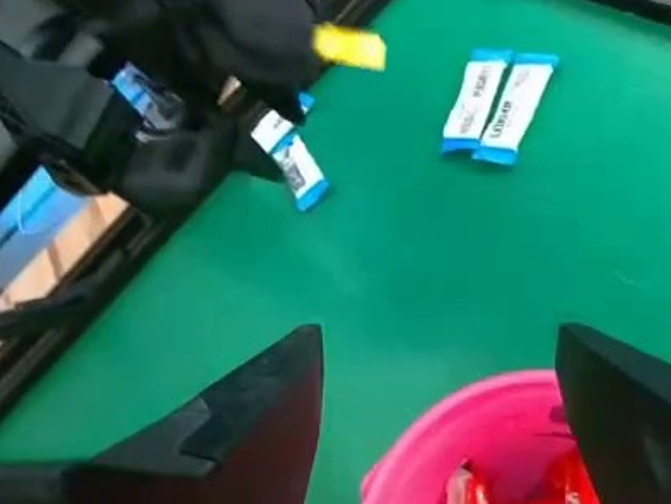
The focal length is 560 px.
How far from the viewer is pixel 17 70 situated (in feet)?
1.427

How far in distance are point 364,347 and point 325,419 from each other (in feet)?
0.180

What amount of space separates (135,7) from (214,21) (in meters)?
0.037

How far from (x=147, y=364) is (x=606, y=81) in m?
0.437

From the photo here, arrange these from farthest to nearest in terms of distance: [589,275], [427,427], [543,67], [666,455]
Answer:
1. [543,67]
2. [589,275]
3. [427,427]
4. [666,455]

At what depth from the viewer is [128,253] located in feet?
1.867

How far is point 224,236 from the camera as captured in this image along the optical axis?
0.526 metres

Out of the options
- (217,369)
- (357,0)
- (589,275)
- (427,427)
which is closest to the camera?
(427,427)

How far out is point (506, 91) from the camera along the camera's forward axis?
0.404 meters

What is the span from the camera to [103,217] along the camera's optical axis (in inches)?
25.84

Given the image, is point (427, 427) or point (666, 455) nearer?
point (666, 455)

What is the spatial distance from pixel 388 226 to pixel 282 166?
0.142m

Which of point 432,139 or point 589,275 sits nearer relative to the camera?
point 589,275

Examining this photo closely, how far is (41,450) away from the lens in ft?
1.754

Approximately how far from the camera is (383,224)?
1.392 feet

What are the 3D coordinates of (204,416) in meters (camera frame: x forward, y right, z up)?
(0.071, -0.016, -0.020)

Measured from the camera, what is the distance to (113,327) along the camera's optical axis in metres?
0.557

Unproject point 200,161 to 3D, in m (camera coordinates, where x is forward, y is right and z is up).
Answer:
(0.307, -0.071, 0.049)

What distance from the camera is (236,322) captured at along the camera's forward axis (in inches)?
18.41

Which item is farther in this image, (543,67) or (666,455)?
(543,67)

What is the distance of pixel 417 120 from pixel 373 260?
0.128 metres

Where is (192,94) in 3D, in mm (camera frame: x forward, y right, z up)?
(325, -80, 89)

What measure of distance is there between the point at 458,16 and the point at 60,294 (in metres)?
0.456
